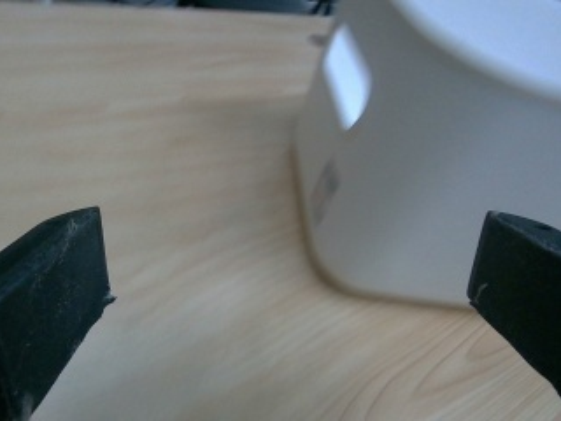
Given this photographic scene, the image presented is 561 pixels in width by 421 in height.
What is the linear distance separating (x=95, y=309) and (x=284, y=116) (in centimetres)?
30.3

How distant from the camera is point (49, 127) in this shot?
0.264 meters

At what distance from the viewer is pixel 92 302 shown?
0.083 metres

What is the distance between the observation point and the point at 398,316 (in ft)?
0.792

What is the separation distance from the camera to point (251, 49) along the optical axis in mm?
444

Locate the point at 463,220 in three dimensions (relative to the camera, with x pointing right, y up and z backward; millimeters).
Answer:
(92, -5, -200)

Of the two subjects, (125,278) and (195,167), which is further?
(195,167)

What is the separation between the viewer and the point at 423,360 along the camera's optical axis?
0.739 ft

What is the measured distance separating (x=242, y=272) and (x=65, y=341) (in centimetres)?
15.9

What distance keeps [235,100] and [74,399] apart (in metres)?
0.276

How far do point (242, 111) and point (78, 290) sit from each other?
11.48 inches

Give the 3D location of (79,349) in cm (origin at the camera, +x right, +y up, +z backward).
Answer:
(-9.4, -6.6, -17.2)

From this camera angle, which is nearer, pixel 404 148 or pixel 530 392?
pixel 404 148

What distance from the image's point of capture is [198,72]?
0.373 metres

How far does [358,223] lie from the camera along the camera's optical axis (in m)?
0.216

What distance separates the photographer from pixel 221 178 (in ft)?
0.915

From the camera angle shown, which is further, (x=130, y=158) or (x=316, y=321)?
(x=130, y=158)

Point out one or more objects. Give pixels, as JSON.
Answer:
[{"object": "slot handle", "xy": [346, 74]}]
